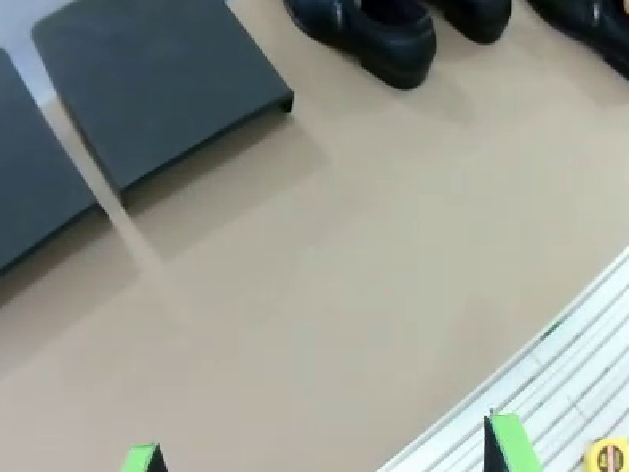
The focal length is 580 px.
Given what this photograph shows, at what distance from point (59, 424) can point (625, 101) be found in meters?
0.80

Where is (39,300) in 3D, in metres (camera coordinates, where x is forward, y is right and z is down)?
(0.576, -0.297, 0.066)

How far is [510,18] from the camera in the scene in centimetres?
76.5

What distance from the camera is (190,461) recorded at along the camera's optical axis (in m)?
0.51

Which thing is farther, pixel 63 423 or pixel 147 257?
pixel 147 257

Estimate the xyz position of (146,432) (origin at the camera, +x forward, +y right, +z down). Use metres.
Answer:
(0.518, -0.162, 0.187)

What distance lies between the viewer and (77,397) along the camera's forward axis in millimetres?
531

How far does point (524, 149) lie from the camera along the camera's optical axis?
0.66 metres

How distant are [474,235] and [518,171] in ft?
0.35

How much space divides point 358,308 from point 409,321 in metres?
0.05

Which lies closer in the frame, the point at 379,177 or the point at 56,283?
the point at 56,283

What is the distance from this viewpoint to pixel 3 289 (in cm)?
58.1

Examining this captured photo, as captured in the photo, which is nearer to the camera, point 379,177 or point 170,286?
point 170,286

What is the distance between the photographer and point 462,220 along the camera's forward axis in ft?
2.03

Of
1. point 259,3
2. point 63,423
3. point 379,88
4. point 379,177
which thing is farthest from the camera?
point 259,3

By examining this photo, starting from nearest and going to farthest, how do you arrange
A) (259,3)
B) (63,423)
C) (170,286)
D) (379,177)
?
(63,423)
(170,286)
(379,177)
(259,3)

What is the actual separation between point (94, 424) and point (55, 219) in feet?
0.68

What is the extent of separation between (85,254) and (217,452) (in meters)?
0.26

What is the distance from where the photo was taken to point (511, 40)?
29.35 inches

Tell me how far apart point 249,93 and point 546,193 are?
354 millimetres

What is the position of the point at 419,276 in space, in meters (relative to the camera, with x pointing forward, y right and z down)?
(0.591, 0.108, 0.041)

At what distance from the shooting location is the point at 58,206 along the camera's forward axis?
1.790 feet

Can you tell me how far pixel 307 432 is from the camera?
520mm
